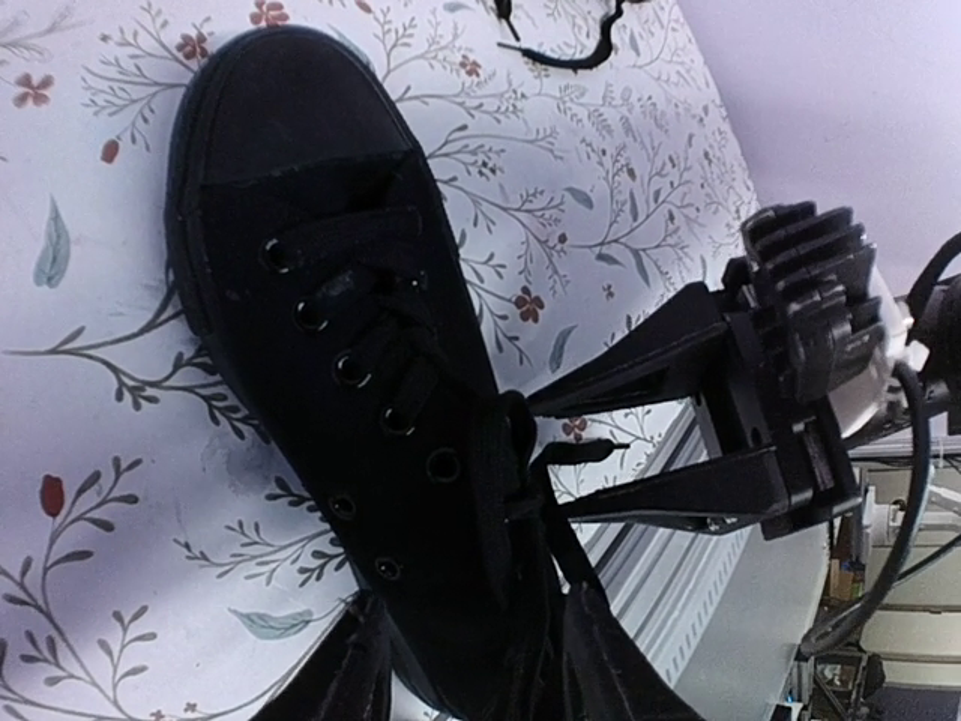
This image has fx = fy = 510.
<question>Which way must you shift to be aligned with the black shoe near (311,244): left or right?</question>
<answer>Left</answer>
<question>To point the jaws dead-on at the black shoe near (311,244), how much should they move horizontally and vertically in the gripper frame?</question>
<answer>Left: 3.9 centimeters and up: 6.1 centimeters</answer>
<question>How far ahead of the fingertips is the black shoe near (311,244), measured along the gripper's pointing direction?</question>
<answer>5.2 centimeters</answer>
